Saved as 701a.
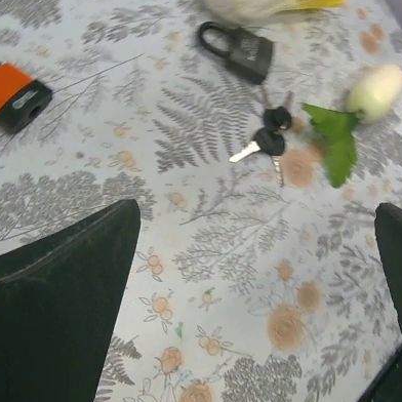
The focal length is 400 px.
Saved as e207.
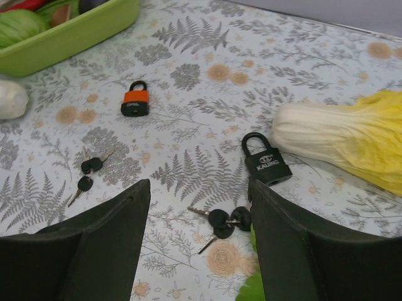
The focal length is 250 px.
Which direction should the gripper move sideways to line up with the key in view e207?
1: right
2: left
2

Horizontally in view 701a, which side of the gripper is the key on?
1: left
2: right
2

